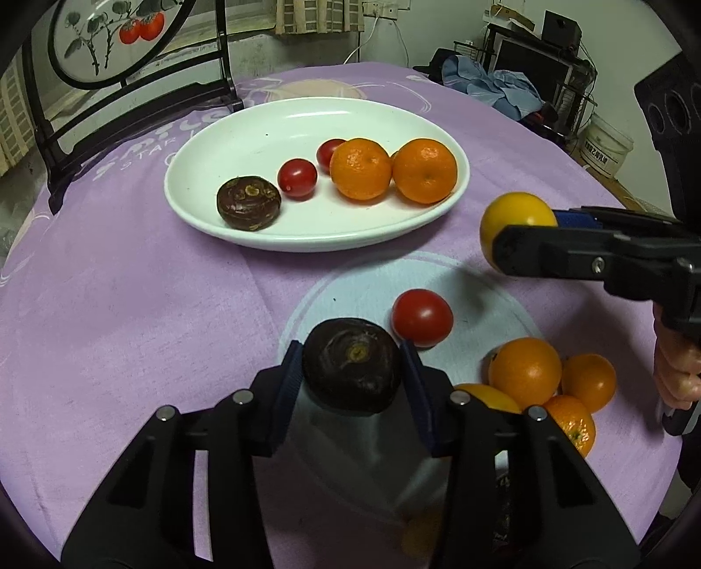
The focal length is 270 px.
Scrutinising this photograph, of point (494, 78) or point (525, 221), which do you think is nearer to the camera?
point (525, 221)

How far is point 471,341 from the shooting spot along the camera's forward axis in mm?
137

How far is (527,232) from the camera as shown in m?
0.08

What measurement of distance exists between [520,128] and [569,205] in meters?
0.24

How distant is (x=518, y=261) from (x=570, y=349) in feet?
0.37

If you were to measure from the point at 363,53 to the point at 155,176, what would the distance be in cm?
115.1

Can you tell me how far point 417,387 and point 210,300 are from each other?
0.12 metres

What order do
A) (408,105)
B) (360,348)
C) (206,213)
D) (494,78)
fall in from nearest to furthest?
(360,348), (206,213), (408,105), (494,78)

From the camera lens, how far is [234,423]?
0.204 ft

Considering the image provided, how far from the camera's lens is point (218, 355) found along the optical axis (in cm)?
12.4

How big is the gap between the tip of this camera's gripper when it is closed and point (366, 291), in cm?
3.7

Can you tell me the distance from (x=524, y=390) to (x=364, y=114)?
1.012 feet

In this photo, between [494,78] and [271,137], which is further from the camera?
[494,78]

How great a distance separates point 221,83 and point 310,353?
441 mm

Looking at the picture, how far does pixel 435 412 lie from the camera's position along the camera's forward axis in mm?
72

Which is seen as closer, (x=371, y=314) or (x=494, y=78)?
(x=371, y=314)

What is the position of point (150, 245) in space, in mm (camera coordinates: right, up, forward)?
(-154, 25, 164)

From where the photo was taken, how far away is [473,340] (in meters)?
0.14

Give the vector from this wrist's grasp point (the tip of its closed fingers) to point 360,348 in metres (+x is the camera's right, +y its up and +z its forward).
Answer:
(0.004, 0.006, -0.021)

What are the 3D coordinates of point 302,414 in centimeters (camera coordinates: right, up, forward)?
(-2.2, -6.3, 11.2)

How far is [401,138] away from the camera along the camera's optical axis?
258 millimetres

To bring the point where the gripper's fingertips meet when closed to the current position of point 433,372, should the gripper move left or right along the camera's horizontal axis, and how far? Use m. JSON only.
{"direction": "right", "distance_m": 0.031}

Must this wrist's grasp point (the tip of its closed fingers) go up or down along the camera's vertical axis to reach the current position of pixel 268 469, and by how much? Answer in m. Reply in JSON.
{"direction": "down", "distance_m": 0.051}

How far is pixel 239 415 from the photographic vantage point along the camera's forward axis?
6.7 cm

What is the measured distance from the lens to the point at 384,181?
6.88 inches

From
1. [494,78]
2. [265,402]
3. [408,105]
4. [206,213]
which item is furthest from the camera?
[494,78]

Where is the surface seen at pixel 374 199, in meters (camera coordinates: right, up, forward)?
(0.018, 0.058, 0.193)
